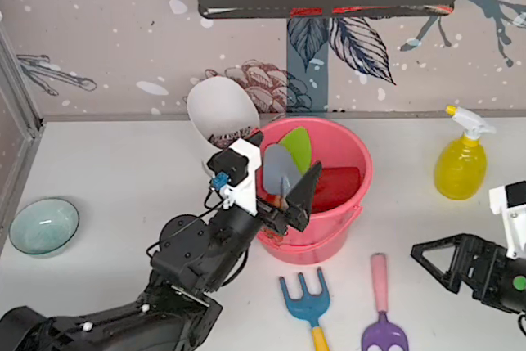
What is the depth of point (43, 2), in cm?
108.7
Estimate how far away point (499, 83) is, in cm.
124.9
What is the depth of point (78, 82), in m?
1.222
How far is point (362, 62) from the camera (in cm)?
121.5
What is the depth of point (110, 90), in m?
1.237
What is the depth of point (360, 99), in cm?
126.0
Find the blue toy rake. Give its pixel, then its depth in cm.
(312, 308), 93.6 cm
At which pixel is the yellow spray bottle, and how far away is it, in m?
(460, 167), 1.113 m
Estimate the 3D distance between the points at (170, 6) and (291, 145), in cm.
36.0
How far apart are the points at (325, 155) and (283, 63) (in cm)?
28.4
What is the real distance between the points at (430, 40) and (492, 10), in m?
0.124
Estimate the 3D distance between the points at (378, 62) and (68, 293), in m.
0.731
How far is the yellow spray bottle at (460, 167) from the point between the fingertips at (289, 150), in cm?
46.5
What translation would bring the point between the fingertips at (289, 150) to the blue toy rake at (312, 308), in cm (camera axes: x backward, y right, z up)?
-15.8, 3.8, -24.6
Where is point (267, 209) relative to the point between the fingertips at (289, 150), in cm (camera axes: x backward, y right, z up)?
6.1, -2.7, -7.4
